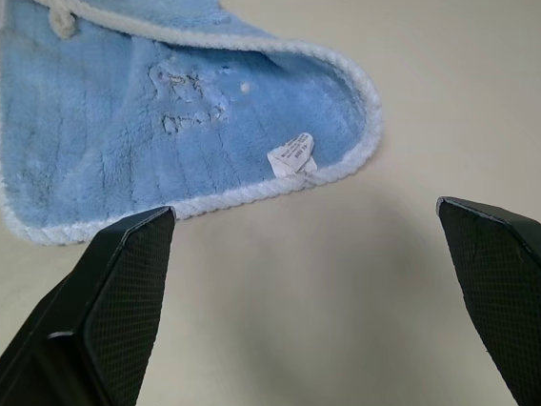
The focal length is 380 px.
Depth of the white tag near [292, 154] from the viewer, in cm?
19.7 cm
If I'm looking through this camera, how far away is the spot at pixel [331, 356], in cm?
14.3 cm
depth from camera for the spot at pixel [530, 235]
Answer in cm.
7.1 cm
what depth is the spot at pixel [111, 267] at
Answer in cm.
6.6 cm
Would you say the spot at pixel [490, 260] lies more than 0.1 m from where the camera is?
No
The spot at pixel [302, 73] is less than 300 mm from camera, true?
Yes
